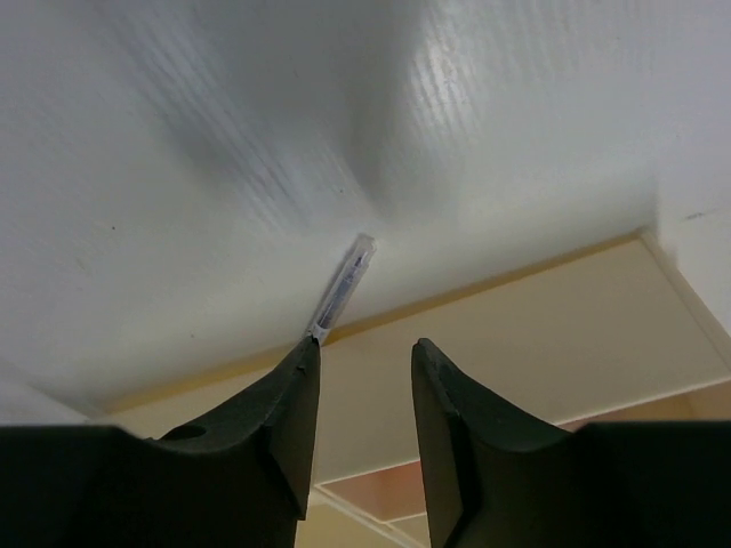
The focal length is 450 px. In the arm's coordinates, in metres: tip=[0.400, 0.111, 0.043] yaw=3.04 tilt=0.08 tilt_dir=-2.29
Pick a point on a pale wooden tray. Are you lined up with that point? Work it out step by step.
Pale wooden tray: pixel (514, 331)
Where the gripper would land: (359, 231)
Error right in the image ≈ 0.065 m
Error up in the image ≈ -0.031 m
Image right, in the arm's axes = (cos(yaw), sin(yaw)) = (cos(3.04), sin(3.04)) = (-0.995, 0.101)
Image up, in the arm's axes = (-sin(yaw), cos(yaw)) = (-0.101, -0.995)
Move = error right × image right + error up × image up = 0.065 × (-0.995, 0.101) + (-0.031) × (-0.101, -0.995) = (-0.062, 0.037) m
New position = tip + move = (0.400, 0.111) + (-0.062, 0.037) = (0.338, 0.148) m
Distance to move = √((-0.062)² + 0.037²) = 0.072 m
Lined up (within 0.02 m)? 0.072 ≥ 0.02, so no
